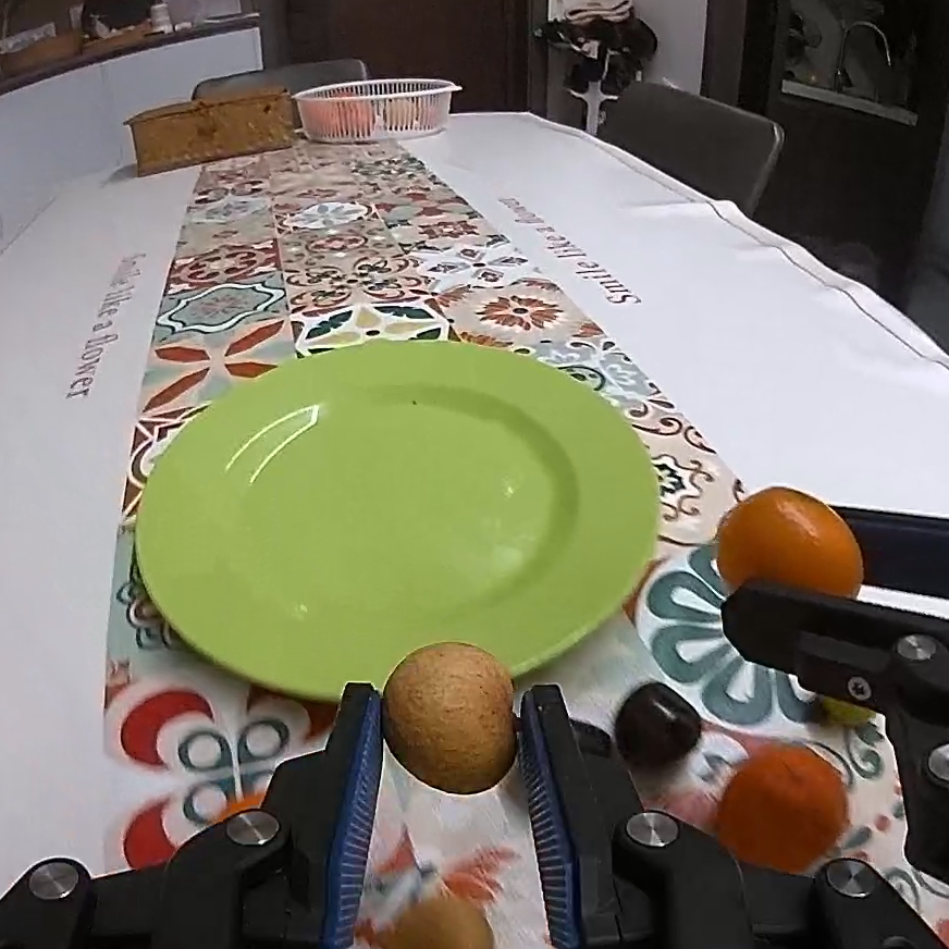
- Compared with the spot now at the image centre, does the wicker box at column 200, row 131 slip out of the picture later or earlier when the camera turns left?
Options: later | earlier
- later
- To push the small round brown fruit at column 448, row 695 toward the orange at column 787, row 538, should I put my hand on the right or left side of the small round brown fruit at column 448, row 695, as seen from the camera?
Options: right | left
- left
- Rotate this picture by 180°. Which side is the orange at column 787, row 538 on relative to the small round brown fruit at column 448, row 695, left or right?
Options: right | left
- left
